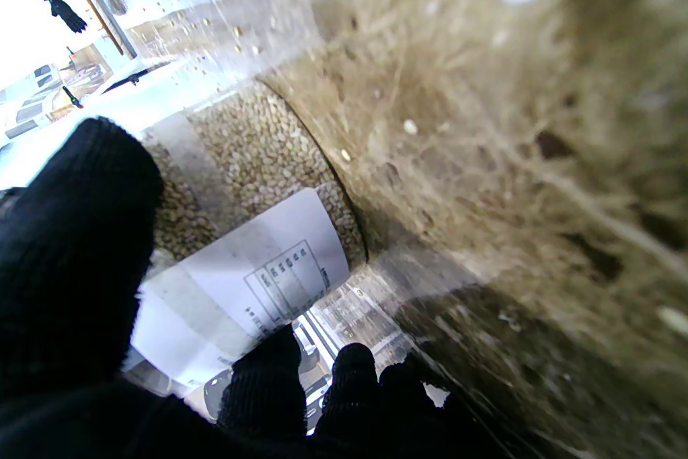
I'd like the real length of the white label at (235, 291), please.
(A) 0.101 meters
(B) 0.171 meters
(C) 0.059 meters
C
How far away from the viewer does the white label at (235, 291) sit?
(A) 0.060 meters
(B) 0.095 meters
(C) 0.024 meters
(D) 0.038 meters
B
